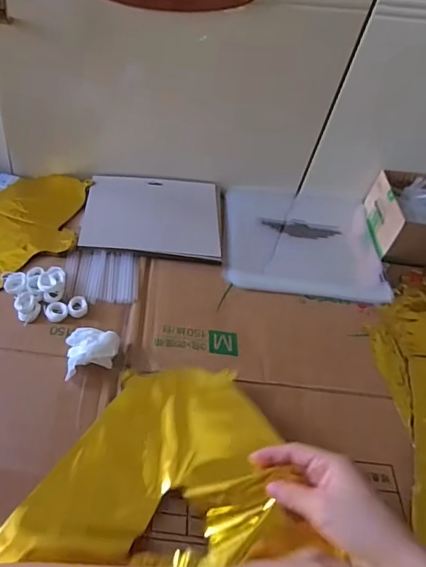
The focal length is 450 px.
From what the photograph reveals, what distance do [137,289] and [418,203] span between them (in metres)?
0.415

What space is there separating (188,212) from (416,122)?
1.109 feet

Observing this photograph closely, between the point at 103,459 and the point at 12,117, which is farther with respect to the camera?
the point at 12,117

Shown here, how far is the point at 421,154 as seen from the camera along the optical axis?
2.389 feet

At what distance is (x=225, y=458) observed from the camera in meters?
0.435

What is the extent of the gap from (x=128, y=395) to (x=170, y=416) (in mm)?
50

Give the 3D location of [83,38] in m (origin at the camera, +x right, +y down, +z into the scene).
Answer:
(-0.181, -0.337, 0.608)

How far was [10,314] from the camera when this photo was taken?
0.507 m

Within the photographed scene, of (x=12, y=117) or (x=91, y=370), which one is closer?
(x=91, y=370)

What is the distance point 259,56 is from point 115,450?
0.564m

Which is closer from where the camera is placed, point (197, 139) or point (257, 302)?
point (257, 302)

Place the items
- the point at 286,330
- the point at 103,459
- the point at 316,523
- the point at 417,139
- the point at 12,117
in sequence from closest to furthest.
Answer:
the point at 316,523 < the point at 103,459 < the point at 286,330 < the point at 12,117 < the point at 417,139

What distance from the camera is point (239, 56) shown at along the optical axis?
0.673m

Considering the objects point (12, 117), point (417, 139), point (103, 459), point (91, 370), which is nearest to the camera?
point (103, 459)

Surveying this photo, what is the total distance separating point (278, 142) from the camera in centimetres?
73.3

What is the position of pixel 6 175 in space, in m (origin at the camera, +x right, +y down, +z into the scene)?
(-0.335, -0.174, 0.685)

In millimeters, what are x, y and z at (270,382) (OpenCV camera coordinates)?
(57, 111, 520)

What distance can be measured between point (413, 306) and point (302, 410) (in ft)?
0.800

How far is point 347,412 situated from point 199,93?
0.488 meters

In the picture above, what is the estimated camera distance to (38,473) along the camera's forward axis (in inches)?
15.94

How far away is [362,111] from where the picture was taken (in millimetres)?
689

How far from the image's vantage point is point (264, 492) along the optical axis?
1.329ft

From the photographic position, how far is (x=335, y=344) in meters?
0.571
